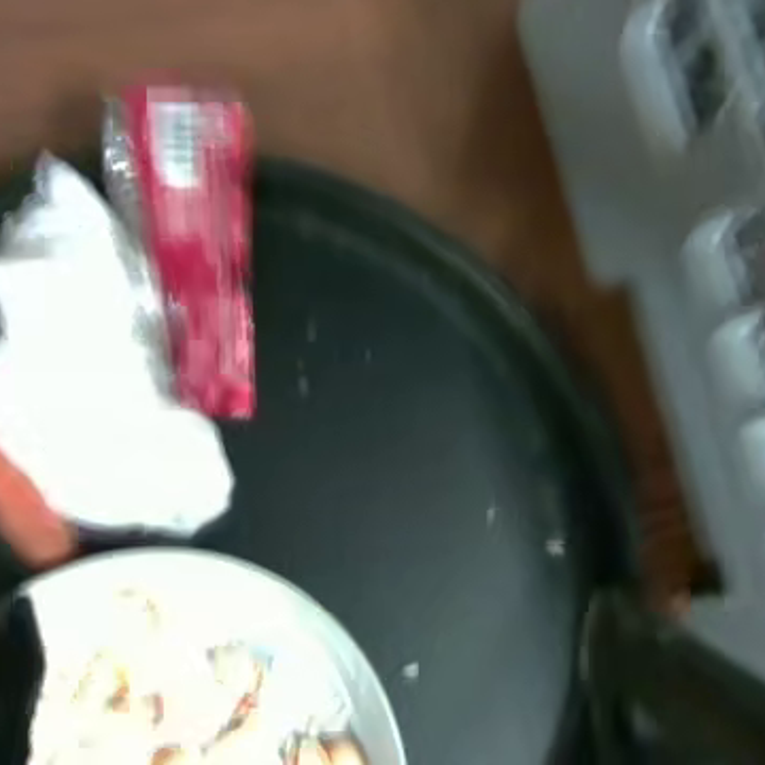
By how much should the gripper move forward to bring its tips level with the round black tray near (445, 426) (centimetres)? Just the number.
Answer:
20.1
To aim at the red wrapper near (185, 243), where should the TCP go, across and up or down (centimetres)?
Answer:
left 5.4 and up 0.0
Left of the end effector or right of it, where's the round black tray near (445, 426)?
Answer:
right
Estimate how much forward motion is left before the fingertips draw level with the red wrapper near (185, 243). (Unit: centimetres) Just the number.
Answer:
20.6
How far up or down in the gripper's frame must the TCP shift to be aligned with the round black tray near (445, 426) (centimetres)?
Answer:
down 8.2
